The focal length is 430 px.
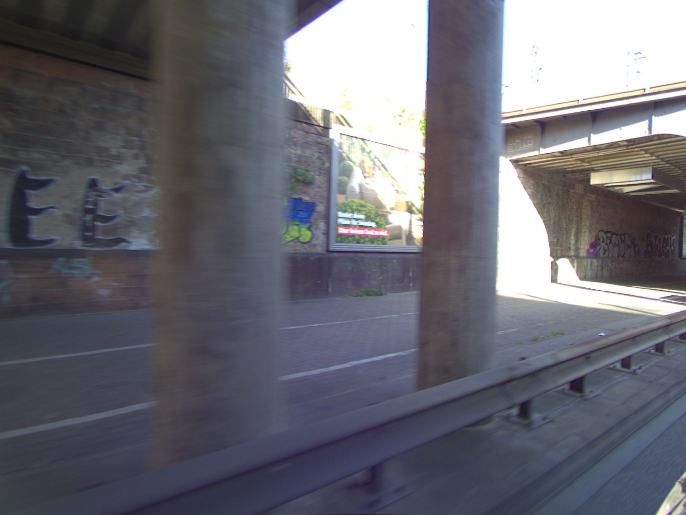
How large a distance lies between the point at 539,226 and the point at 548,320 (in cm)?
970

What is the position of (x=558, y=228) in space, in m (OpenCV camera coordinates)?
(8.92, -1.17, 17.24)

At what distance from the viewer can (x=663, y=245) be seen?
2601cm

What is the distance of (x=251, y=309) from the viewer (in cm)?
798

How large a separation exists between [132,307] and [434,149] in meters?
6.29

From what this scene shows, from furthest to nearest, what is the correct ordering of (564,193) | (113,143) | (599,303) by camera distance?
1. (564,193)
2. (599,303)
3. (113,143)

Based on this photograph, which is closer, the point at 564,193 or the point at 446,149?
the point at 446,149

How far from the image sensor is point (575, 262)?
59.0 feet

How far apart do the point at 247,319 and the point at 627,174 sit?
14154 millimetres

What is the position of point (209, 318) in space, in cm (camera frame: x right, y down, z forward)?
(-218, 96, 708)

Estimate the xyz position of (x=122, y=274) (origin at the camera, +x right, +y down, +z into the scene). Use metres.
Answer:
(-3.73, 0.27, 7.42)

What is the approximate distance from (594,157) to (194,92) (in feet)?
52.6

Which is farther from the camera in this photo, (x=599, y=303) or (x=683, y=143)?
(x=683, y=143)

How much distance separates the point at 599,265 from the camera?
19653 mm

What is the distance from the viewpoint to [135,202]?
760 cm

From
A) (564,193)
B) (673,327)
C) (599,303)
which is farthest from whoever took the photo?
(564,193)

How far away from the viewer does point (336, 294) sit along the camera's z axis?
1020 centimetres

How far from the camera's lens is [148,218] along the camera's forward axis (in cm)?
773

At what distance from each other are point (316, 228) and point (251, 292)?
214cm

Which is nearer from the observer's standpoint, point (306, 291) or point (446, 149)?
point (446, 149)

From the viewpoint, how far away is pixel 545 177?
1630 cm

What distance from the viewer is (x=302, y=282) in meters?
9.60

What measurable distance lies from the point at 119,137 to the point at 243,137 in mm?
6555
